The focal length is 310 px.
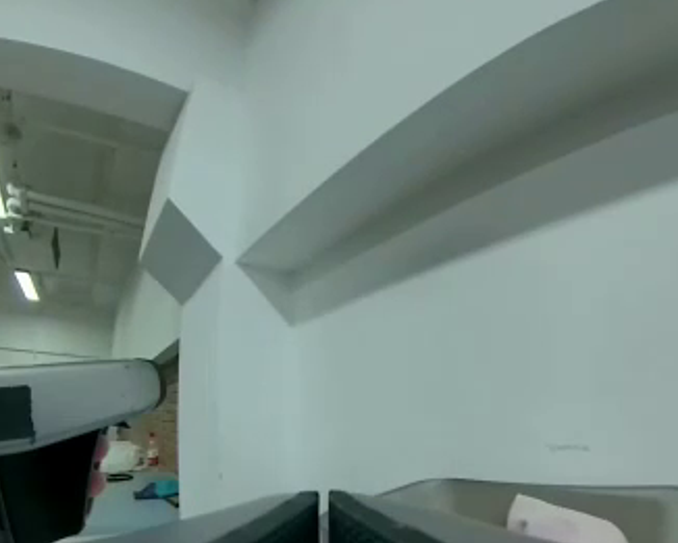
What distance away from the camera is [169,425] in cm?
150.4

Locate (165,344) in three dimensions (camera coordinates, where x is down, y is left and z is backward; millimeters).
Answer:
(318, 823, -1335)

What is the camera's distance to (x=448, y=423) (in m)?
0.41

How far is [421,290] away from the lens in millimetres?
519

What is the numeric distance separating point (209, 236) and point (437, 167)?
525 mm

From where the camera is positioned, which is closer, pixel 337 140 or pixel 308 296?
pixel 337 140

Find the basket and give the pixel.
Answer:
(656, 533)

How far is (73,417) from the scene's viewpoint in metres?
0.09

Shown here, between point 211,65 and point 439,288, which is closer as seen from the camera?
point 439,288

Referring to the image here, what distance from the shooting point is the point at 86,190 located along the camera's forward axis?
7.952 feet

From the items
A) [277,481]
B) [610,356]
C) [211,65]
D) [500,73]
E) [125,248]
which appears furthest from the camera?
[125,248]

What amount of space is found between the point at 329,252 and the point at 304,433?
0.42 meters

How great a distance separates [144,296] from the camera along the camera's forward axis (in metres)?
2.11

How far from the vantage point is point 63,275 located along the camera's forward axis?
338.6 cm

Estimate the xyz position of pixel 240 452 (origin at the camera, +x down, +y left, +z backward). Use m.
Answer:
(0.376, 0.211, -0.569)

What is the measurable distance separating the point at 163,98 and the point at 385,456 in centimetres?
123.5

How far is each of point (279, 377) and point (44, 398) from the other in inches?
25.97

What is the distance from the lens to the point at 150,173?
2.44 meters
